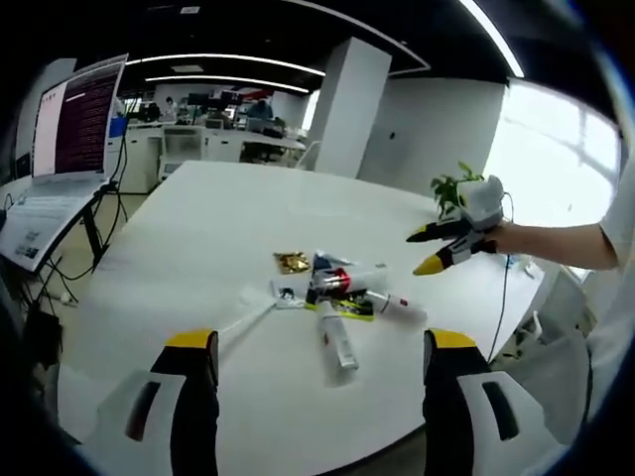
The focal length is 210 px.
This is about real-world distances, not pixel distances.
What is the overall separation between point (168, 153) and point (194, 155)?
0.30 m

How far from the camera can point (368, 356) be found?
0.26 m

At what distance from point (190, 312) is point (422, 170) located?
10.448 feet

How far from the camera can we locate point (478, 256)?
74.8 cm

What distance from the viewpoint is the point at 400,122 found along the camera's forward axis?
301.6cm

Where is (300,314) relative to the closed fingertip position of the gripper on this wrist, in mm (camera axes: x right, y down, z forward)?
(-31, 65, 177)

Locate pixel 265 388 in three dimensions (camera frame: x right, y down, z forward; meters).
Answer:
(-0.064, 0.170, 0.187)

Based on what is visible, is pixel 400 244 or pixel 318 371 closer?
pixel 318 371

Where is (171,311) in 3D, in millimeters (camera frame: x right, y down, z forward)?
(-214, 105, 228)

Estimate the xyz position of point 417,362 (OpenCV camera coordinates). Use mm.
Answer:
(146, 192, 258)

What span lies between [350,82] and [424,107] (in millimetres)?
1234

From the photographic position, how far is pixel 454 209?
2.993 feet

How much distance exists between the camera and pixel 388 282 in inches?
16.98

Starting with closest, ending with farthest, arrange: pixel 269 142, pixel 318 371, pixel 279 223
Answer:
pixel 318 371 < pixel 279 223 < pixel 269 142

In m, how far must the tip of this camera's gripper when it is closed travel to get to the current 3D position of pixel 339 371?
0.16

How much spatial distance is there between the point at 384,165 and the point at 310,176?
275.4 cm

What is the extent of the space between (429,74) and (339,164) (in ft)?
7.46

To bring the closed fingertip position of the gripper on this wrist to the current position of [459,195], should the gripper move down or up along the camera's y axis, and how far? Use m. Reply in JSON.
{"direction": "up", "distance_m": 0.118}

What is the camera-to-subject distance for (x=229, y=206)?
548mm

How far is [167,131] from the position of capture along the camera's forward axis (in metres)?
1.34

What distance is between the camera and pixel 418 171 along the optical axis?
2795mm

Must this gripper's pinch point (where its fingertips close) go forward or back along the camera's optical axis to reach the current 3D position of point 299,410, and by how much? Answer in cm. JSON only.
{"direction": "forward", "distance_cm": 4.9}

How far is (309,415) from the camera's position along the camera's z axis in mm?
170

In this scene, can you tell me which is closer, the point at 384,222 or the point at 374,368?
the point at 374,368

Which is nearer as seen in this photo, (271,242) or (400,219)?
(271,242)

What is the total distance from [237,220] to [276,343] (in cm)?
34.1

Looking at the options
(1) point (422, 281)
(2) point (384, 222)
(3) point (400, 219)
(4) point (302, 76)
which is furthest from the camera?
(4) point (302, 76)
